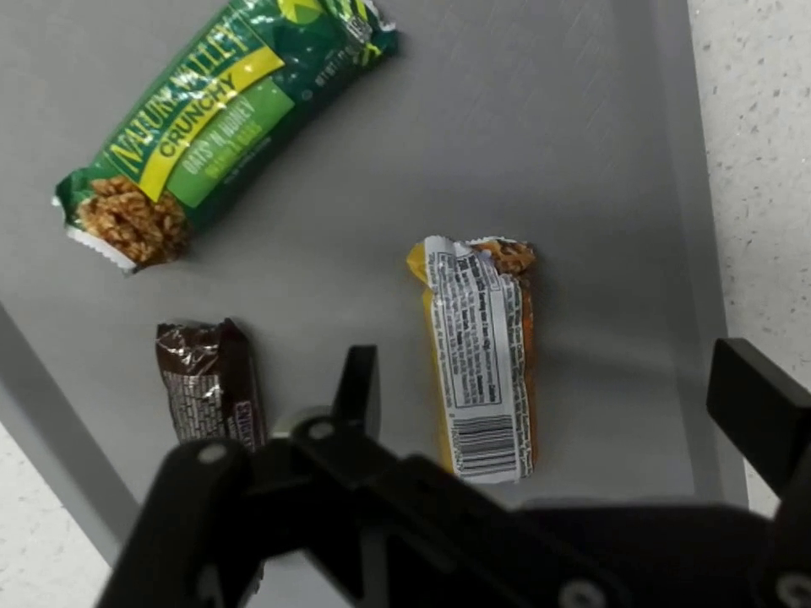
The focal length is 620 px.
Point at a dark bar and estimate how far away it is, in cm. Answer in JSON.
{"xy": [213, 380], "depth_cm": 24.6}
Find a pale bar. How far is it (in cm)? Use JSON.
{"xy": [483, 363], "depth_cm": 24.4}
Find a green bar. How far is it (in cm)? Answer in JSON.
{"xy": [220, 127], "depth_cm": 20.6}
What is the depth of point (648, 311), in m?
0.271
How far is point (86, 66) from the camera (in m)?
0.220
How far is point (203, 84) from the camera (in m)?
0.202
